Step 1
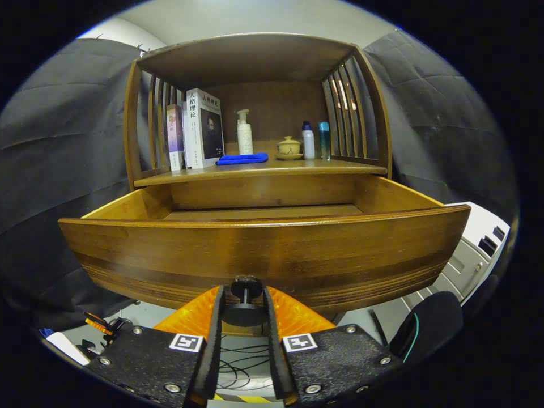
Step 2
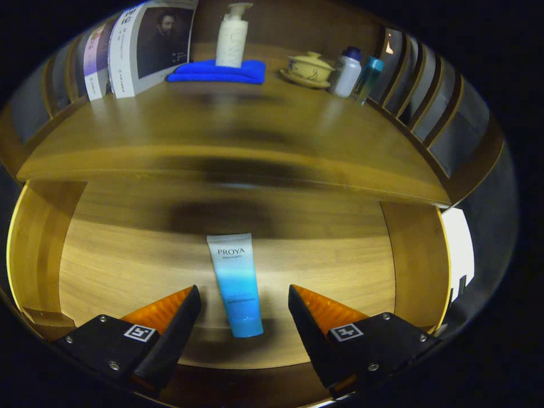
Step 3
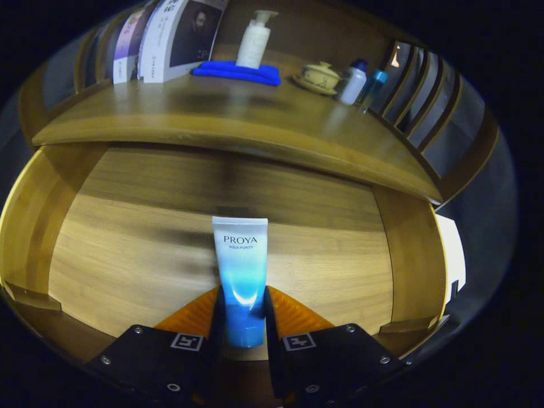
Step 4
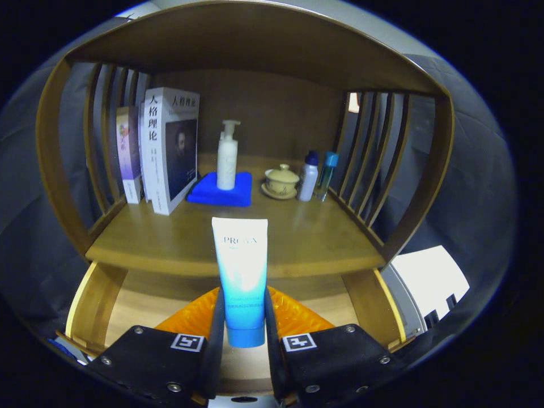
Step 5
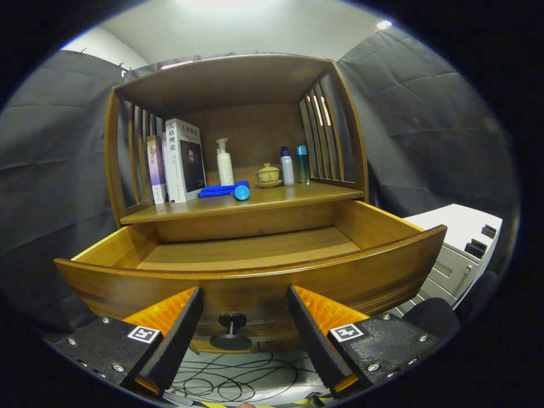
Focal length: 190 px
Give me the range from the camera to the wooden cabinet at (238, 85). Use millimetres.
425 mm

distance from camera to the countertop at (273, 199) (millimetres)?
358 mm

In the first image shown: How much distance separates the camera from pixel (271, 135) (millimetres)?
625 mm

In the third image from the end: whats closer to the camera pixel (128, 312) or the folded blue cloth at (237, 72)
pixel (128, 312)

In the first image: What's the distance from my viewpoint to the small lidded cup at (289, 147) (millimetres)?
518 mm

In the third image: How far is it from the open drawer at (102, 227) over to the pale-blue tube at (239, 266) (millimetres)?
174 mm

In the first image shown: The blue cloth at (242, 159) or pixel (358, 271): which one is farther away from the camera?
the blue cloth at (242, 159)

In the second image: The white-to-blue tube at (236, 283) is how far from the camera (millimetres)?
158 mm

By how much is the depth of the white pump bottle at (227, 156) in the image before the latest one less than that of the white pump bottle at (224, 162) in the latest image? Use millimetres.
168 mm

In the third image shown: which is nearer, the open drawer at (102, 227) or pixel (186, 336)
pixel (186, 336)

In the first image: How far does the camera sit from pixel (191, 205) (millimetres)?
462 mm

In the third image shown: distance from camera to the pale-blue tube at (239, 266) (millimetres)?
120 mm

